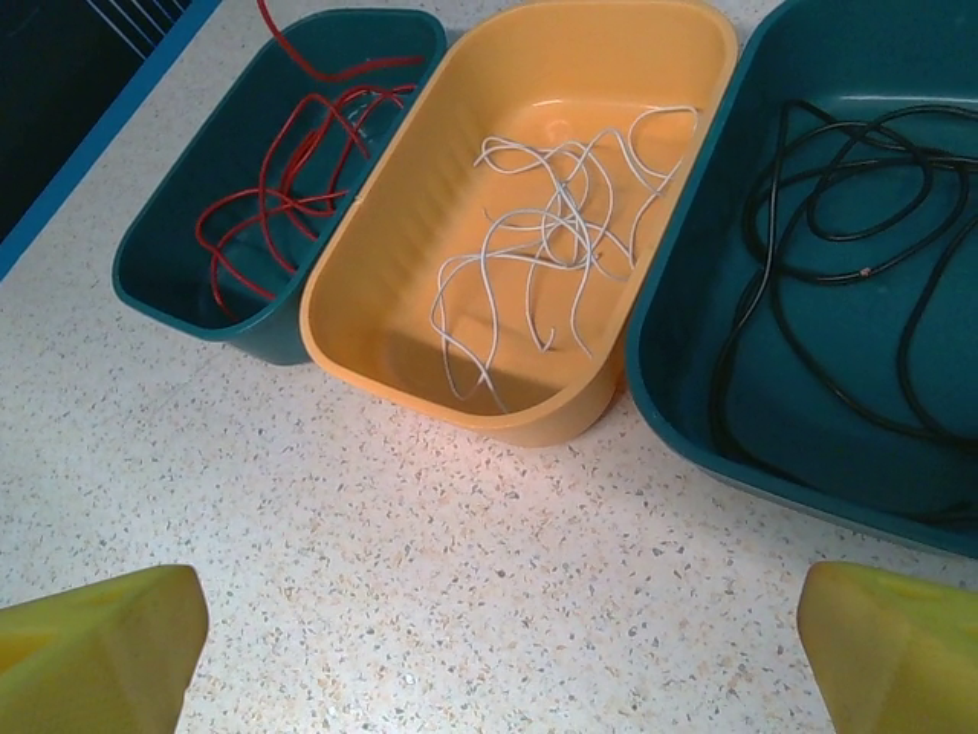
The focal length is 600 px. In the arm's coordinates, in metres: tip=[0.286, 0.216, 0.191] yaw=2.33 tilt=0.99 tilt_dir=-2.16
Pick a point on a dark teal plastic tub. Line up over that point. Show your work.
Dark teal plastic tub: at (161, 271)
Spot straight below the gripper: (643, 655)
Error right in the picture ≈ -0.279 m
Error up in the picture ≈ 0.235 m
Picture right, in the arm's axes = (cos(yaw), sin(yaw)) = (cos(2.33), sin(2.33)) = (-0.688, 0.725)
Picture up, in the arm's axes = (-sin(yaw), cos(yaw)) = (-0.725, -0.688)
Move = error right * picture right + error up * picture up = -0.279 * (-0.688, 0.725) + 0.235 * (-0.725, -0.688) = (0.022, -0.364) m
Target = tip + move = (0.286, 0.216) + (0.022, -0.364) = (0.308, -0.148) m
Distance to move = sqrt(0.022^2 + (-0.364)^2) = 0.365 m
Already lined up (within 0.02 m)? 0.365 >= 0.02, so no
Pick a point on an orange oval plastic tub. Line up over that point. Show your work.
Orange oval plastic tub: at (552, 72)
Spot straight below the gripper: (643, 655)
Error right in the picture ≈ -0.010 m
Error up in the picture ≈ 0.319 m
Picture right, in the arm's axes = (cos(yaw), sin(yaw)) = (cos(2.33), sin(2.33)) = (-0.688, 0.725)
Picture up, in the arm's axes = (-sin(yaw), cos(yaw)) = (-0.725, -0.688)
Move = error right * picture right + error up * picture up = -0.010 * (-0.688, 0.725) + 0.319 * (-0.725, -0.688) = (-0.224, -0.227) m
Target = tip + move = (0.286, 0.216) + (-0.224, -0.227) = (0.062, -0.011) m
Distance to move = sqrt((-0.224)^2 + (-0.227)^2) = 0.319 m
Already lined up (within 0.02 m)? 0.319 >= 0.02, so no
